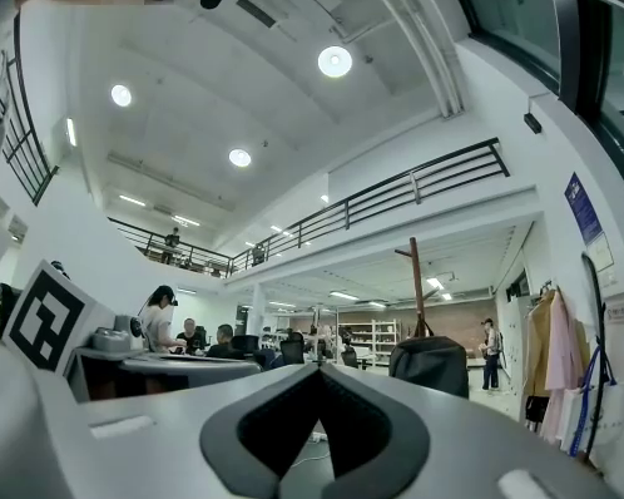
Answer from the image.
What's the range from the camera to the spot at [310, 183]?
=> 502.4 cm
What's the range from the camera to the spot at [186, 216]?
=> 796.5 cm
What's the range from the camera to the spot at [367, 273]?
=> 443.2 cm
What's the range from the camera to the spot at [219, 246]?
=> 866.3 cm
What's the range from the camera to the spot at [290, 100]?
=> 398.9 cm
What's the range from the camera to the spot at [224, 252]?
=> 965.3 cm
